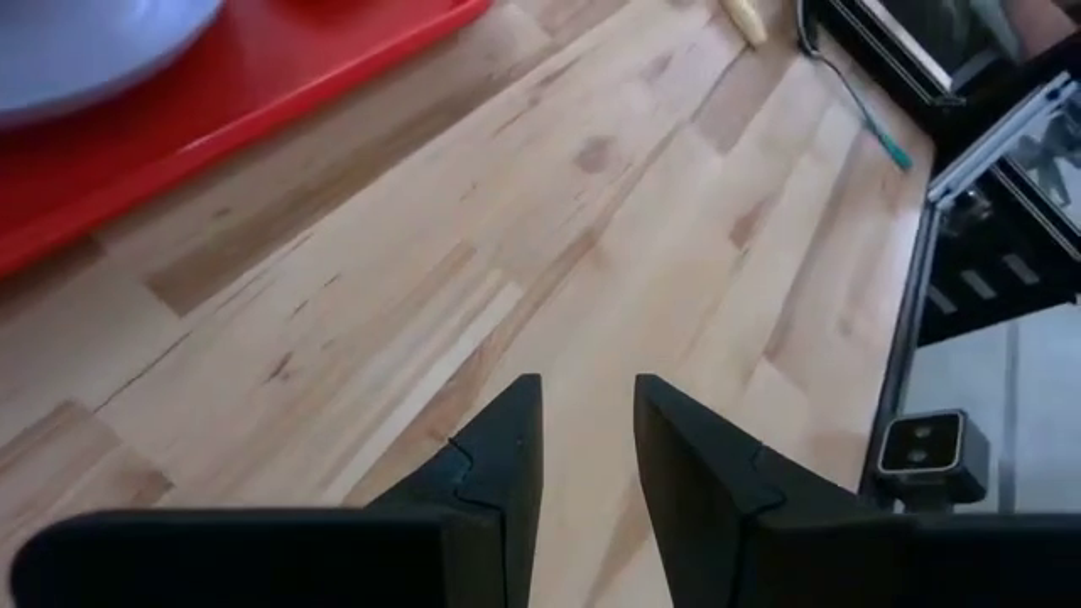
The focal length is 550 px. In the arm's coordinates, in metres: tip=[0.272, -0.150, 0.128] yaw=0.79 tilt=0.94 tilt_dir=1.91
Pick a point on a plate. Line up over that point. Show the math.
Plate: at (85, 48)
Spot straight below the gripper: (399, 491)
Offset right in the image ≈ -0.145 m
Offset up in the image ≈ 0.155 m
Image right, in the arm's axes = (cos(yaw), sin(yaw)) = (cos(0.79), sin(0.79)) = (0.704, 0.710)
Image up, in the arm's axes = (-sin(yaw), cos(yaw)) = (-0.710, 0.704)
Move = offset right × image right + offset up × image up = -0.145 × (0.704, 0.710) + 0.155 × (-0.710, 0.704) = (-0.212, 0.006) m
New position = tip + move = (0.272, -0.150) + (-0.212, 0.006) = (0.060, -0.144) m
Distance to move = √((-0.212)² + 0.006²) = 0.212 m
Lined up before moving (within 0.02 m)? 0.212 ≥ 0.02, so no
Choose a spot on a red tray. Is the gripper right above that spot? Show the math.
Red tray: at (287, 51)
Spot straight below the gripper: (399, 491)
Offset right in the image ≈ -0.079 m
Offset up in the image ≈ 0.196 m
Image right, in the arm's axes = (cos(yaw), sin(yaw)) = (cos(0.79), sin(0.79)) = (0.704, 0.710)
Image up, in the arm's axes = (-sin(yaw), cos(yaw)) = (-0.710, 0.704)
Move = offset right × image right + offset up × image up = -0.079 × (0.704, 0.710) + 0.196 × (-0.710, 0.704) = (-0.195, 0.082) m
New position = tip + move = (0.272, -0.150) + (-0.195, 0.082) = (0.077, -0.068) m
Distance to move = √((-0.195)² + 0.082²) = 0.212 m
Lined up (within 0.02 m)? 0.212 ≥ 0.02, so no
